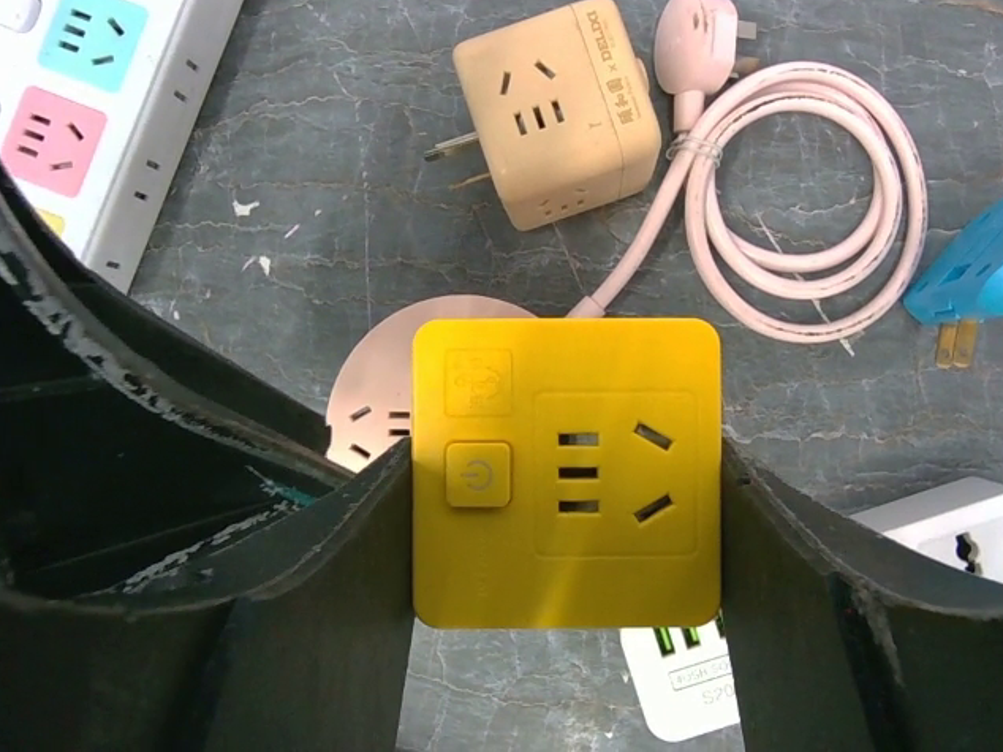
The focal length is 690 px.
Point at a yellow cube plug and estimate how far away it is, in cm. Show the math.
Location: (567, 357)
Opposite edges: (566, 319), (566, 627)
Size in the image = 627 - 319 = 308 px
Actual size ≈ 5.8 cm
Distance = focal length × actual size / size in the image = 690 × 5.8 / 308 = 13.0 cm
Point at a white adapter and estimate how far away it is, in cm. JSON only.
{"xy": [970, 539], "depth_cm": 24.2}
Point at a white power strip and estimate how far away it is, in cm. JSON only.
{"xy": [59, 111], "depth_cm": 25.1}
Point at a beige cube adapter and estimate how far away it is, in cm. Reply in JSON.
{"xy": [556, 111], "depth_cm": 22.2}
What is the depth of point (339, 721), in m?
0.09
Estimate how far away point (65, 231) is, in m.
0.25
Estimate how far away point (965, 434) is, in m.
0.27
